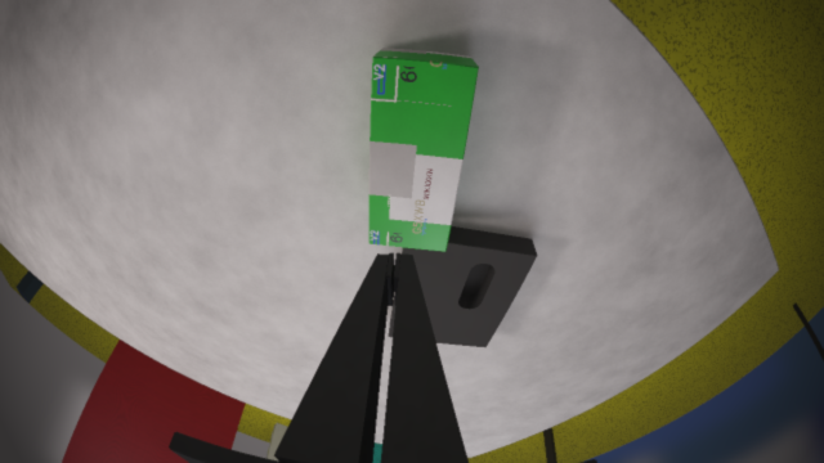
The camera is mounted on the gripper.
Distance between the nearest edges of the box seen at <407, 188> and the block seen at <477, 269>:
0.5 cm
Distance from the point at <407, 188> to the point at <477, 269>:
12.3 cm
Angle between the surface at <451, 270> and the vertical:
90 deg
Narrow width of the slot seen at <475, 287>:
2.2 cm
